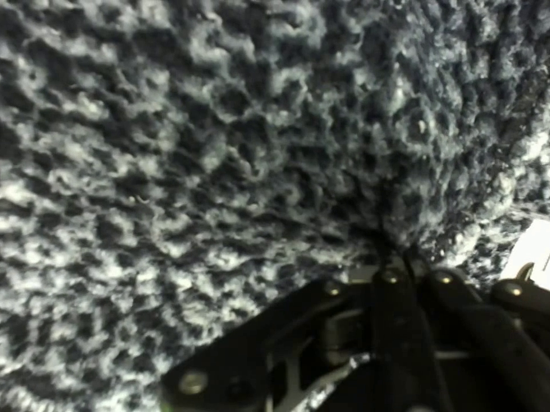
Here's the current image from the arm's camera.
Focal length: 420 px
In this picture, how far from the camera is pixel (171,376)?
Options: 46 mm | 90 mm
90 mm
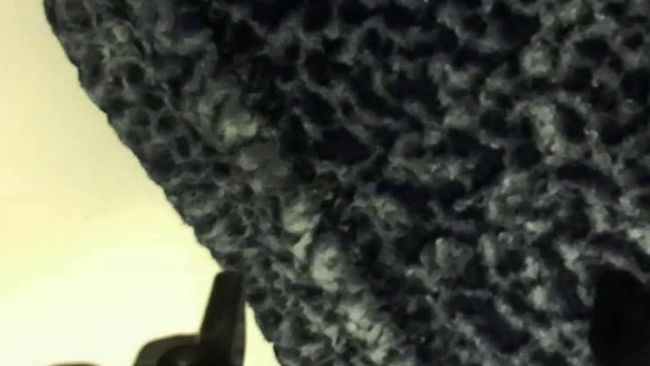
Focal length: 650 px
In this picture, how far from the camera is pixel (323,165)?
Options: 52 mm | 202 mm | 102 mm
202 mm
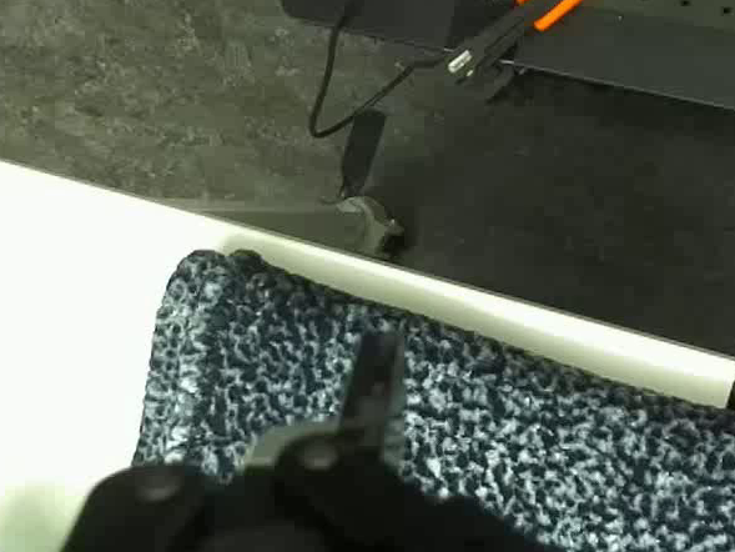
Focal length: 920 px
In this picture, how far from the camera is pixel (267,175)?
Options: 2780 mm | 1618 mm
1618 mm
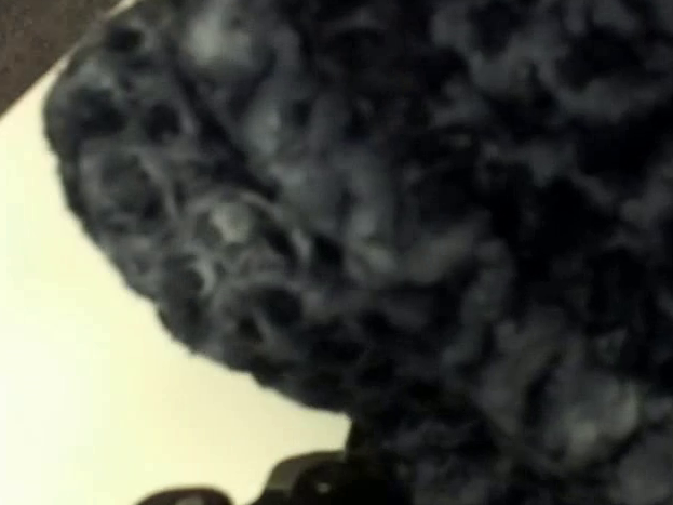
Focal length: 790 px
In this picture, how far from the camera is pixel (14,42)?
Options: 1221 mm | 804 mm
1221 mm
